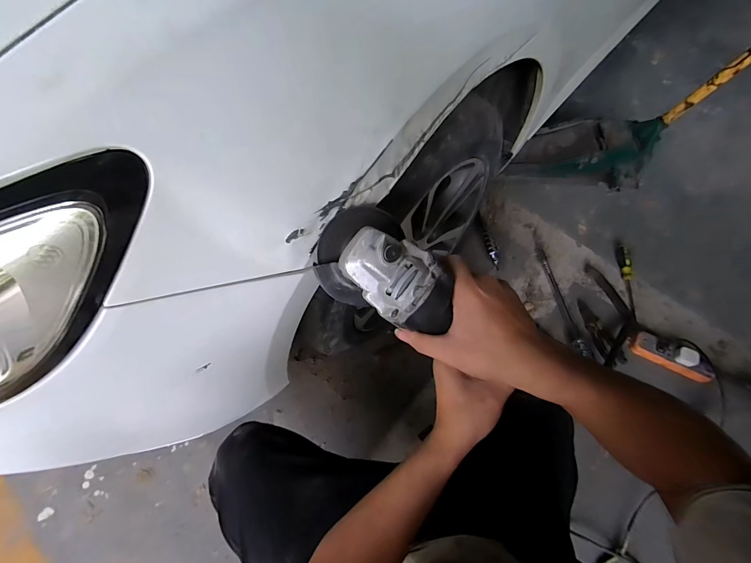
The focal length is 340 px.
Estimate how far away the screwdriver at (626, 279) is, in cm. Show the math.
Edge pixels: (616, 243), (636, 320)
True size across the line of sight ≈ 25.8 cm
Size in pixels = √((636 - 616)² + (320 - 243)²) = 80 px
Depth = focal length · true size / size in pixels = 340 · 25.8 / 80 = 109.7 cm
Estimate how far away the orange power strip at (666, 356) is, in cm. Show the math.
Edge pixels: (630, 338), (715, 377)
True size across the line of sight ≈ 25.2 cm
Size in pixels = √((715 - 630)² + (377 - 338)²) = 94 px
Depth = focal length · true size / size in pixels = 340 · 25.2 / 94 = 91.1 cm
